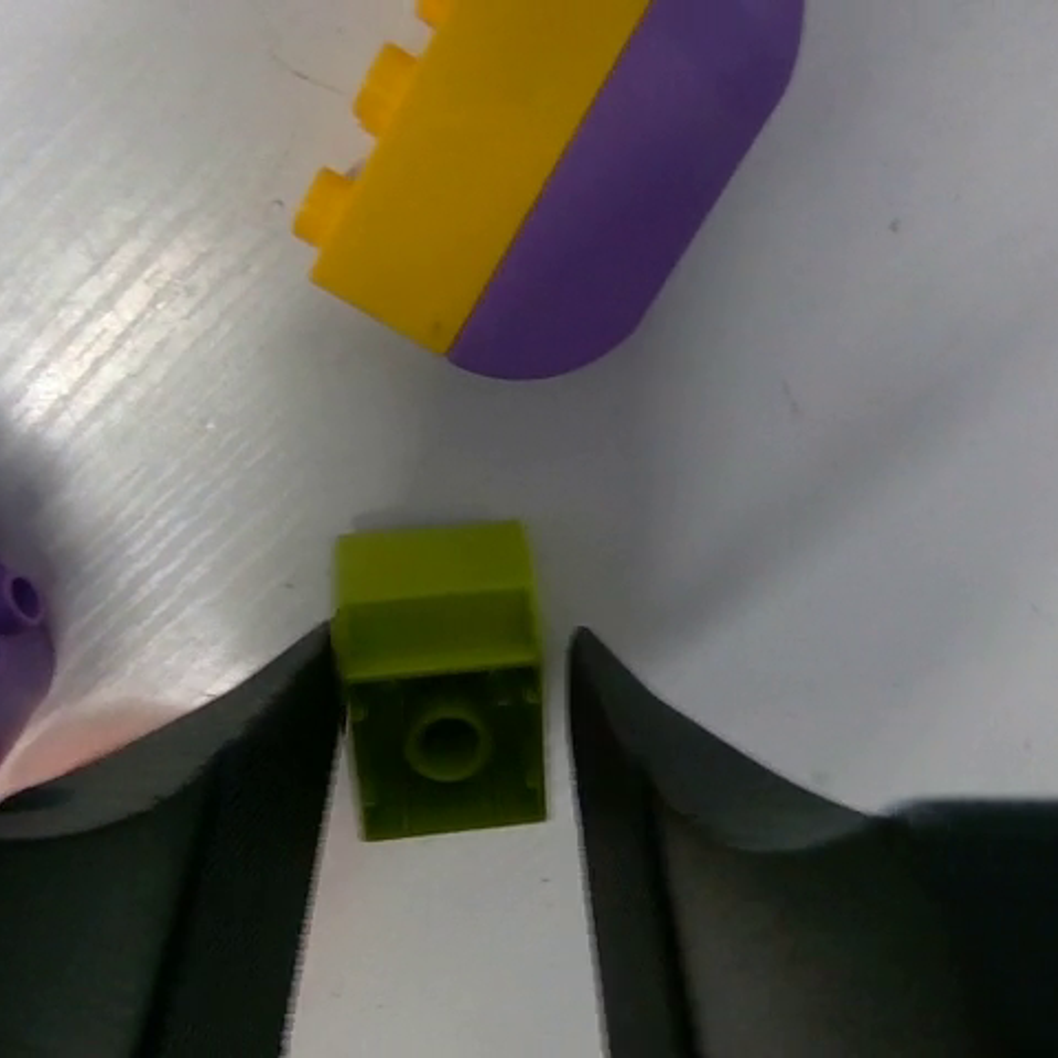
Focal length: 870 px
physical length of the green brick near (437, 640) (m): 0.049
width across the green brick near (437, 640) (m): 0.029
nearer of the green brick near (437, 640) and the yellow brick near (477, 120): yellow brick
